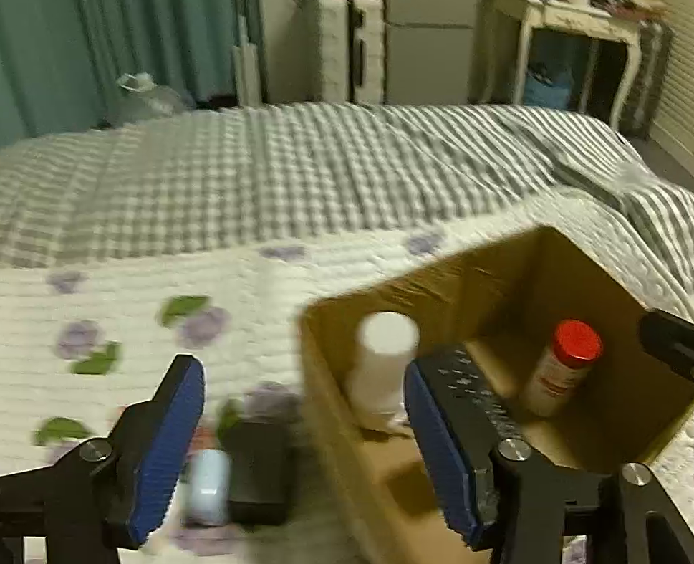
From the viewpoint of this photo, the spot at column 606, row 341 is 0.296 meters away.
The distance between the lens and the spot at column 170, row 220 is 0.434 meters.
The spot at column 244, row 195 appears at a camera distance of 0.459 meters.
Out of the spot at column 321, row 373 and the spot at column 652, row 281, closest to the camera is the spot at column 321, row 373.
The scene depth at the spot at column 571, row 518 is 0.070 meters.
